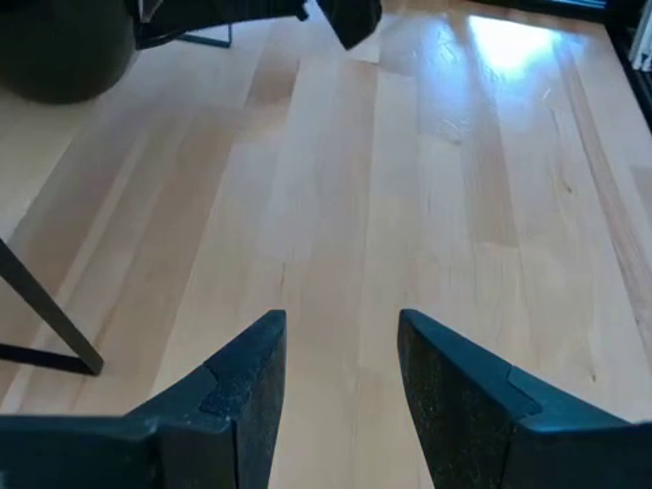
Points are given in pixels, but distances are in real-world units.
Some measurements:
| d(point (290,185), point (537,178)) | 26 cm |
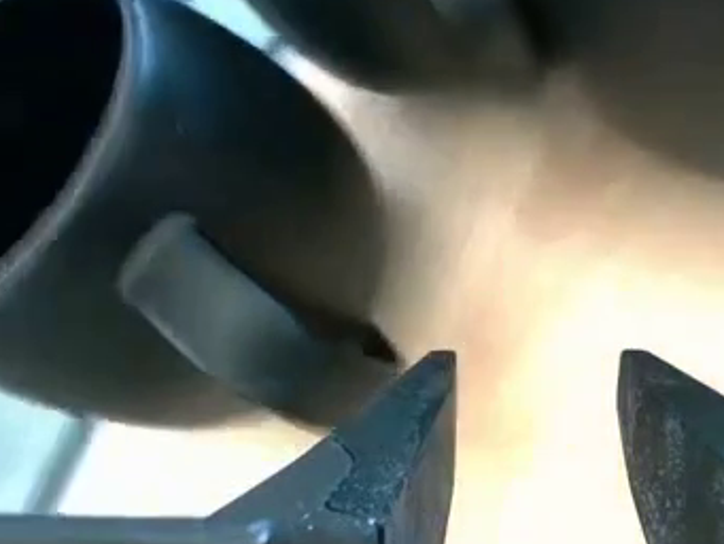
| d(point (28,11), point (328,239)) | 8 cm |
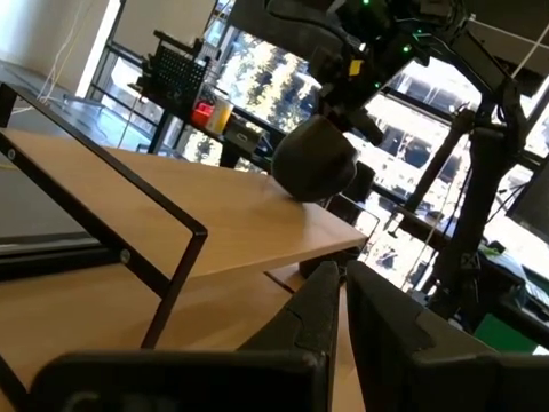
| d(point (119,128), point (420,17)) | 356 cm |
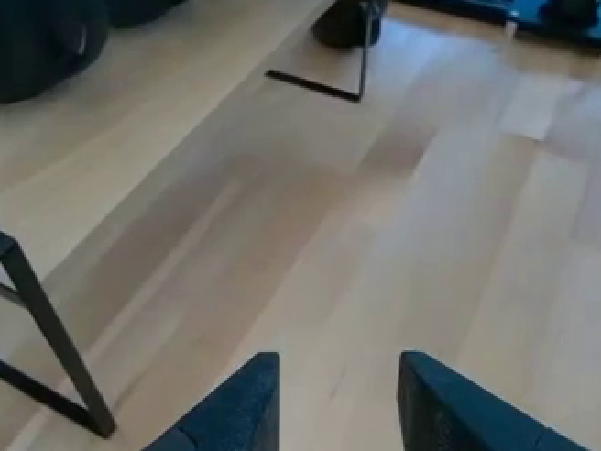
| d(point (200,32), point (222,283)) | 18 cm |
